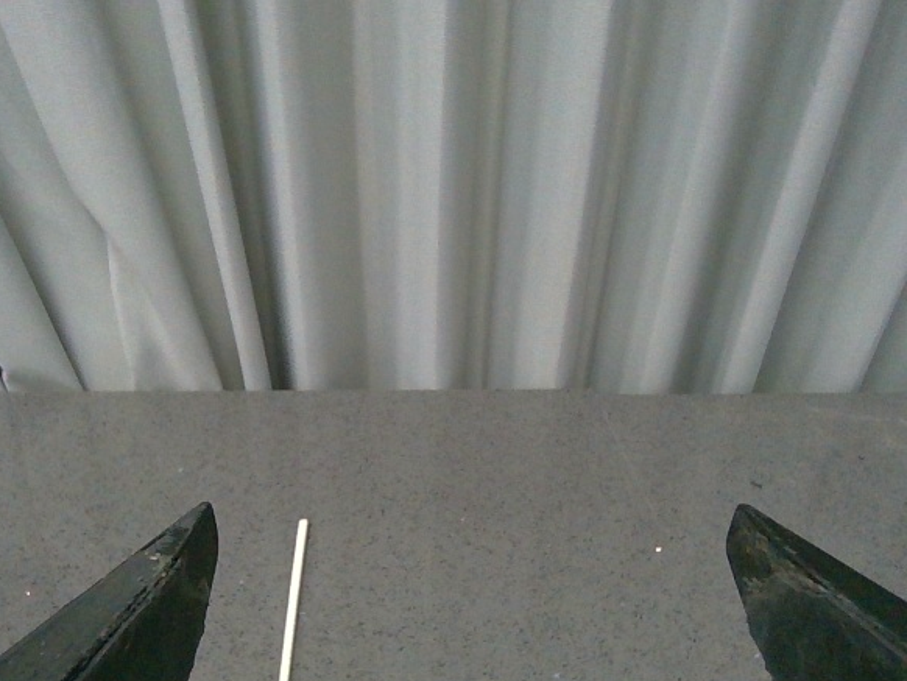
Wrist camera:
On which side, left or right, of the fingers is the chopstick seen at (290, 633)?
left
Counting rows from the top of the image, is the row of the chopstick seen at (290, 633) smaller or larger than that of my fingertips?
Larger
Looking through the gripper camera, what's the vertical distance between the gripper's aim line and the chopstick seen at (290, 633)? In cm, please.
down by 28.4
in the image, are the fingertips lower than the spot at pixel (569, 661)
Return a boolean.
False
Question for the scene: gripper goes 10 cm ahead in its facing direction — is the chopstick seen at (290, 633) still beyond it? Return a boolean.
True
